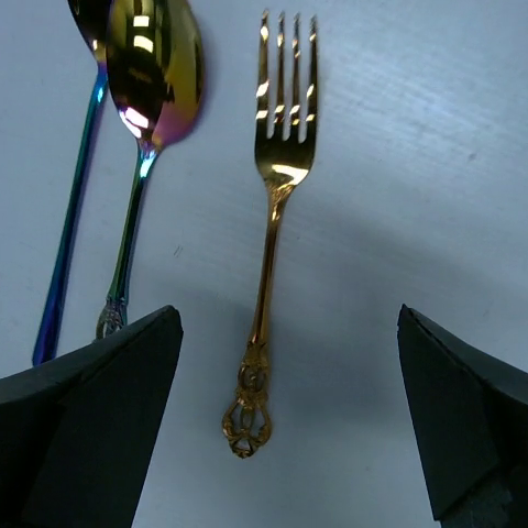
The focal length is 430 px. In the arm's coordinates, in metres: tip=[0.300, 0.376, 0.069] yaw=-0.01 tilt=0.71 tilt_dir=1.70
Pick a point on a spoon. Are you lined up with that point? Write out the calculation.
Spoon: at (154, 41)
Spot straight below the gripper: (307, 285)
Offset right in the image ≈ -0.052 m
Offset up in the image ≈ 0.096 m
Image right, in the arm's axes = (cos(yaw), sin(yaw)) = (cos(-0.01), sin(-0.01)) = (1.000, -0.010)
Image up, in the arm's axes = (-sin(yaw), cos(yaw)) = (0.010, 1.000)
Move = offset right · image right + offset up · image up = -0.052 · (1.000, -0.010) + 0.096 · (0.010, 1.000) = (-0.051, 0.097) m
New position = tip + move = (0.300, 0.376) + (-0.051, 0.097) = (0.249, 0.473) m
Length of the move = √((-0.051)² + 0.097²) = 0.110 m
Lined up (within 0.02 m)? 0.110 ≥ 0.02, so no
